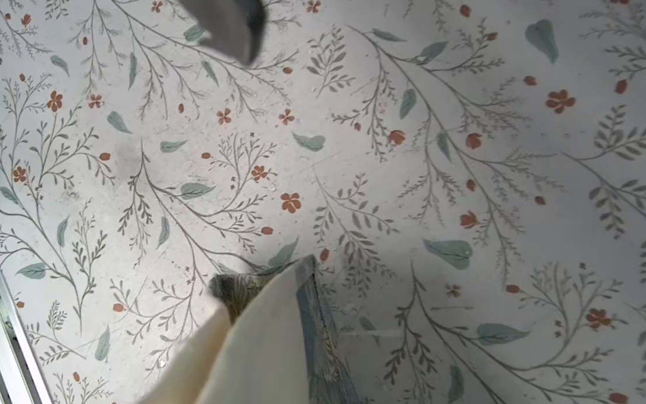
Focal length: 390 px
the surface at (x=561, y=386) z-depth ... 30 centimetres
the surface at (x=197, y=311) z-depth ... 31 centimetres
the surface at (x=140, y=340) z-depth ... 30 centimetres
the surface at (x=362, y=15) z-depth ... 35 centimetres
